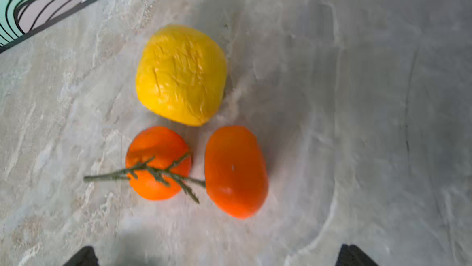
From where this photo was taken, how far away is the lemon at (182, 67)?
14.3 centimeters
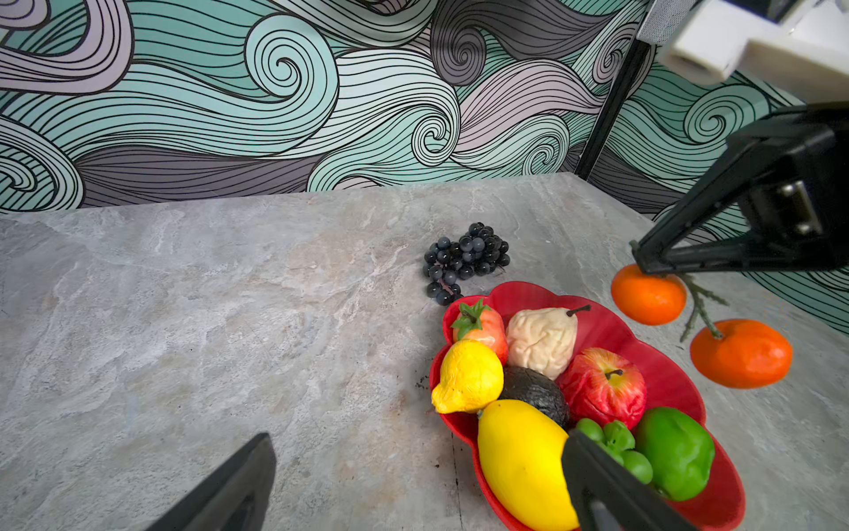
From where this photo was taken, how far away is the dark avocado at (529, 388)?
25.9 centimeters
